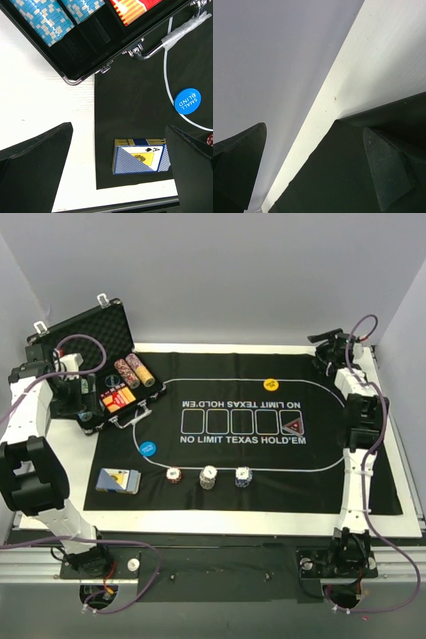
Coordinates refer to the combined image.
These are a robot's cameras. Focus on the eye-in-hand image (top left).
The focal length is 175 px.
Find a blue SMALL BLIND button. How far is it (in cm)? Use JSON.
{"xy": [188, 100], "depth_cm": 30.8}
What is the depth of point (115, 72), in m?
0.27
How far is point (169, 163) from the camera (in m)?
0.34
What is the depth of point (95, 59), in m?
0.21
